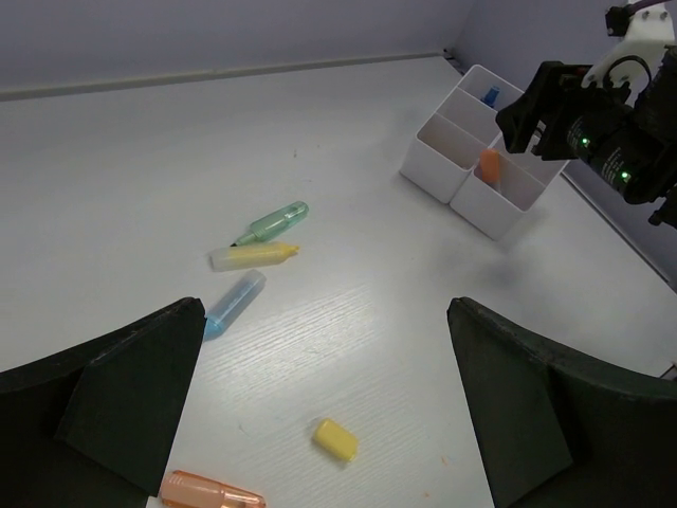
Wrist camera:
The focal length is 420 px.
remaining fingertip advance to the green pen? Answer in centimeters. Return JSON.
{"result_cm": 27.4}
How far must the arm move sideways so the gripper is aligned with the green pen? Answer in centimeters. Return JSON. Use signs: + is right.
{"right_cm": -7.7}
